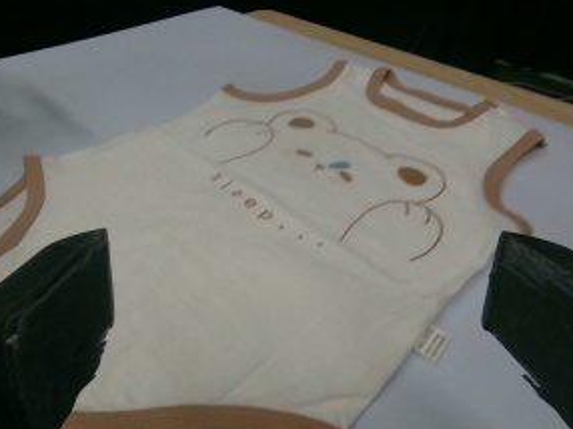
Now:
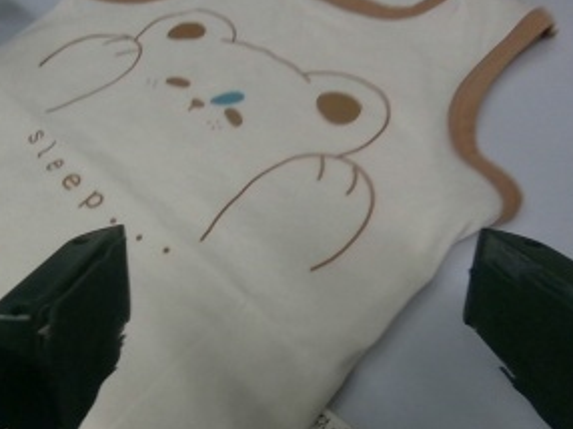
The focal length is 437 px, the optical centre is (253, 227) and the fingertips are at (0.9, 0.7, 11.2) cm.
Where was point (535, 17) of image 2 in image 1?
[532, 134]
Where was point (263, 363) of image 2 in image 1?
[391, 302]
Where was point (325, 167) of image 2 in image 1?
[409, 208]
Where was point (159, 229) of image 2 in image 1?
[312, 233]
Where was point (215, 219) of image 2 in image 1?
[346, 230]
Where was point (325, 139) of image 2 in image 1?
[407, 193]
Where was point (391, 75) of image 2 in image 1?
[443, 160]
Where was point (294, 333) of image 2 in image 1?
[407, 288]
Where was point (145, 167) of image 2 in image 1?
[295, 199]
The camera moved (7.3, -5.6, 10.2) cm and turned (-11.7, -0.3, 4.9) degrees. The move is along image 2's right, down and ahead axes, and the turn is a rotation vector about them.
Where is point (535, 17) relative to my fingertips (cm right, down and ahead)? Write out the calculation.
In image 1: (532, 134)
Lens distortion: small
Corrected for the turn = (532, 134) rotated by (11.7, 0.3, -4.9) degrees = (543, 8)
Parallax in y = 8 - 17 = -9 px, too small to triangulate
Depth: about 22.0 cm
Right of the camera: about 14.4 cm
Down from the camera: about -10.7 cm
Offset = (right, down, depth) - fingertips = (14.4, -10.7, 22.0) - (0.9, 0.7, 11.2) = (13.5, -11.4, 10.8) cm
Between the fingers? no
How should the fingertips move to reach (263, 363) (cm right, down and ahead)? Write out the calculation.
In image 1: (391, 302)
Lens distortion: small
Corrected for the turn = (391, 302) rotated by (11.7, 0.3, -4.9) degrees = (394, 200)
Parallax in y = 200 - 363 = -163 px
Pixels from centre = 200 - 227 = -27 px
Depth = (focal length * move down - pixels from centre * move ahead) / parallax = (437 * (-5.6) - (-27) * 10.2) / (-163) = (-2447.2 - (-275.4)) / (-163) = -2171.8 / (-163) = 13.3 cm
Right of the camera = (x - centre x) * depth / focal length = (263 - 253) * 13.3 / 437 = 0.3 cm
Down from the camera = (y - centre y) * depth / focal length = (363 - 227) * 13.3 / 437 = 4.1 cm
Offset = (right, down, depth) - fingertips = (0.3, 4.1, 13.3) - (0.9, 0.7, 11.2) = (-0.6, 3.4, 2.1) cm
Between the fingers? no
